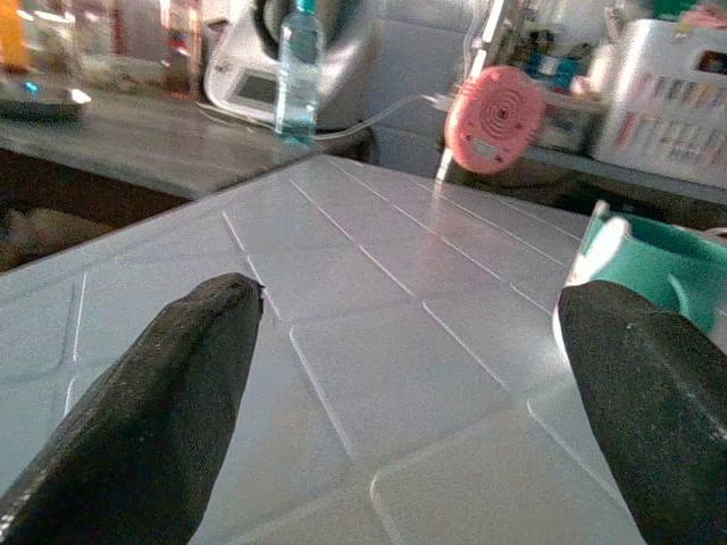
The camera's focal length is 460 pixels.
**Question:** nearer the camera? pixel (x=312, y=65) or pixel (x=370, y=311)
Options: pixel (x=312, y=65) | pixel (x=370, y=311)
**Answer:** pixel (x=370, y=311)

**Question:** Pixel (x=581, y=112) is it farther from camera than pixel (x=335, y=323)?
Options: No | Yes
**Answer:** Yes

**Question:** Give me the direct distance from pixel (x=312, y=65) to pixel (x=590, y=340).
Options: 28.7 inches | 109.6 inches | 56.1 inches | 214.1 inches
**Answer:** 28.7 inches

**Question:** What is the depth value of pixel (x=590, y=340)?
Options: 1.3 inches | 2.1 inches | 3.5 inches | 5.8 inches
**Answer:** 3.5 inches

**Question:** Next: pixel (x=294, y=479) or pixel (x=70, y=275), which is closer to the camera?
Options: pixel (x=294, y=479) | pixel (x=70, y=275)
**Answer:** pixel (x=294, y=479)

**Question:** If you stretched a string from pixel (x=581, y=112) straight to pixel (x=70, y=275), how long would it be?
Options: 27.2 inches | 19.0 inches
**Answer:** 27.2 inches

